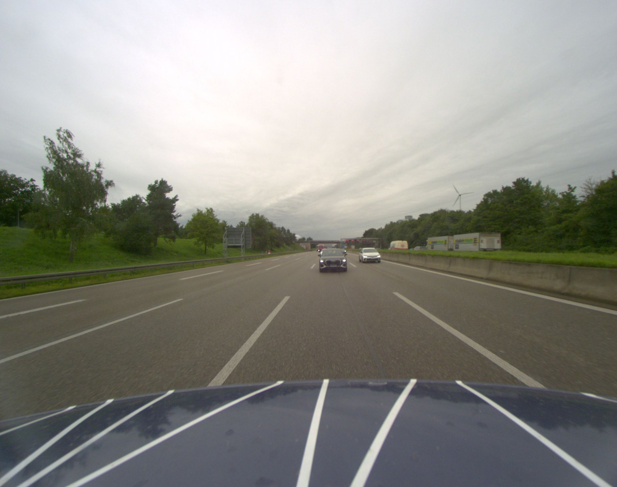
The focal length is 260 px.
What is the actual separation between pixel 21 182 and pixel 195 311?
173 ft

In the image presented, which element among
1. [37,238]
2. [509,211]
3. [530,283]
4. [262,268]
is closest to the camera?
[530,283]

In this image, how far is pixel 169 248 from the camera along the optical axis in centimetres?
4510

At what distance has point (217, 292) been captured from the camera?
10.8m

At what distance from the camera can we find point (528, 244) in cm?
4514

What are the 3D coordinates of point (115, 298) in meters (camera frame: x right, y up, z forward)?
(-7.27, -2.12, 10.35)

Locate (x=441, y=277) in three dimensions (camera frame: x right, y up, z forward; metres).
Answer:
(6.64, -1.69, 12.33)

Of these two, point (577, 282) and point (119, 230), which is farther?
point (119, 230)

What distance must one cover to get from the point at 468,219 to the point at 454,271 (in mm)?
70545

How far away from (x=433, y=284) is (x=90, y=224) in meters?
30.2

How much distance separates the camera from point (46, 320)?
7.34 m

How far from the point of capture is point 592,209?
107 feet

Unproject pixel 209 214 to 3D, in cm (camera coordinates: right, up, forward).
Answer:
(-1920, 565, 5243)

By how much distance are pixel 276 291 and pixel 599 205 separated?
45078 mm

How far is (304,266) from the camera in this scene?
2339 cm

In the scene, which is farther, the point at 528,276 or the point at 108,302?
the point at 108,302

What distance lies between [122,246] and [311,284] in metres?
33.6

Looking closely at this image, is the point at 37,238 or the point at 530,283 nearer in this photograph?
the point at 530,283

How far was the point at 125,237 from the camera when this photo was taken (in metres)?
34.1

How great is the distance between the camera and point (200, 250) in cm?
5444

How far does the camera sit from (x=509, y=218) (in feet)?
179

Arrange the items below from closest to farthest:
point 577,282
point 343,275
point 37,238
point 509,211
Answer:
1. point 577,282
2. point 343,275
3. point 37,238
4. point 509,211

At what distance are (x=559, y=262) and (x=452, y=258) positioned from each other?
5282 millimetres
